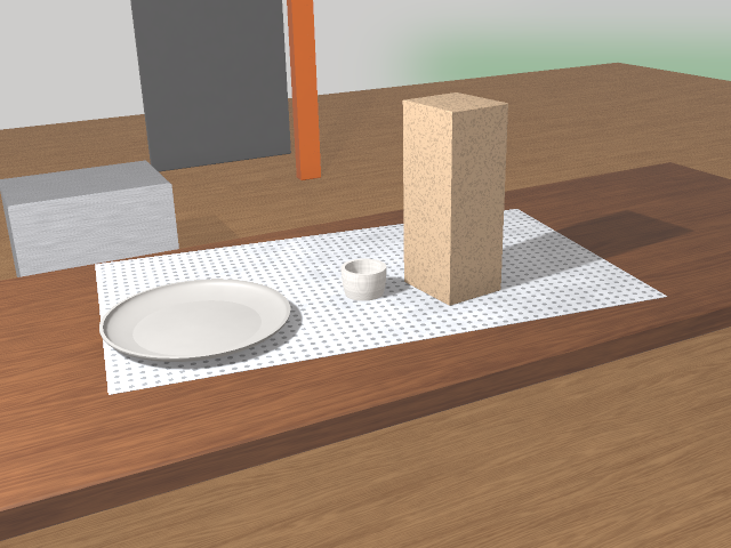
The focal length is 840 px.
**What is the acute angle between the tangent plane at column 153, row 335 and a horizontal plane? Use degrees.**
0°

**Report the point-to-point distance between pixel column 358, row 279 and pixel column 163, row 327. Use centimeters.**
22.3 centimeters

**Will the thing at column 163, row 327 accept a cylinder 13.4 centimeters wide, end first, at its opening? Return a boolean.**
True

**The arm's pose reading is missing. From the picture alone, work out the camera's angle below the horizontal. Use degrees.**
22°

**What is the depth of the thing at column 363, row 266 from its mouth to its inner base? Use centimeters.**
3.0 centimeters

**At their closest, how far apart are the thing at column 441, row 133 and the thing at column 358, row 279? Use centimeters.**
3.2 centimeters

